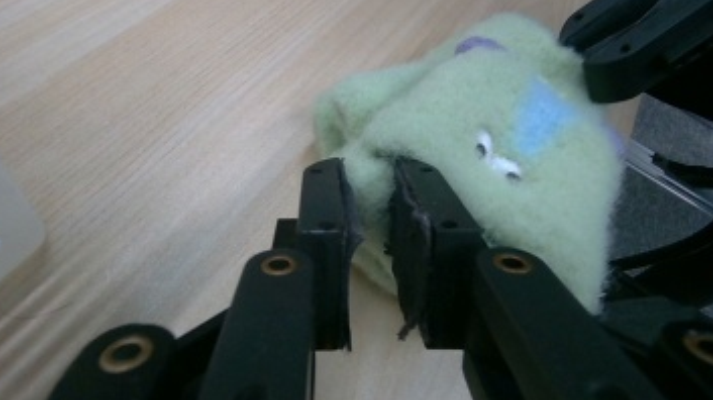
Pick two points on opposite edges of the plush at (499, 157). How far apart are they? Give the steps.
Physical size ≈ 9.0 cm
Endpoints: (315, 141), (622, 169)
Apparent size = sqrt((622 - 315)^2 + (169 - 141)^2) = 308 px
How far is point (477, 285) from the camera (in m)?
0.065
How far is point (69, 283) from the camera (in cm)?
11.7
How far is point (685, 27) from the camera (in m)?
0.132
